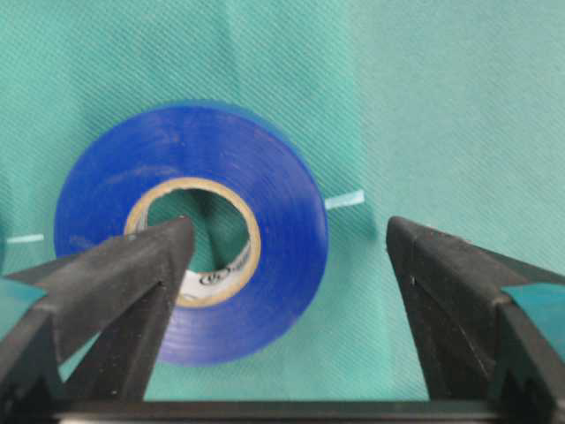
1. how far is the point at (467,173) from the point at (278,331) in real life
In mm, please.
79
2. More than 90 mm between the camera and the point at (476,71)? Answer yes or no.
Yes.
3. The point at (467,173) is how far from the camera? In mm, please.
180
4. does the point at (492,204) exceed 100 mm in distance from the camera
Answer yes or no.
Yes.
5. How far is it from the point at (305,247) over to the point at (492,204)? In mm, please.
69
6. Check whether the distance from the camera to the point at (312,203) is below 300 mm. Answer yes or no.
Yes.
